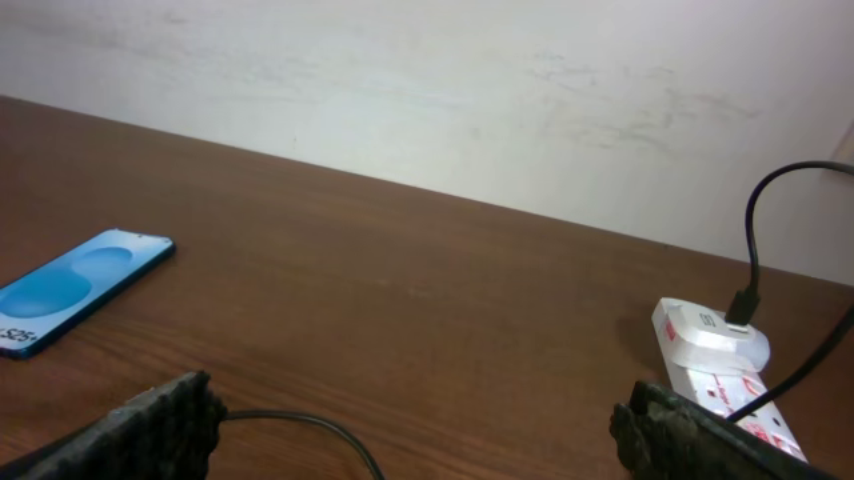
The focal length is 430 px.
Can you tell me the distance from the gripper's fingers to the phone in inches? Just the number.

14.7

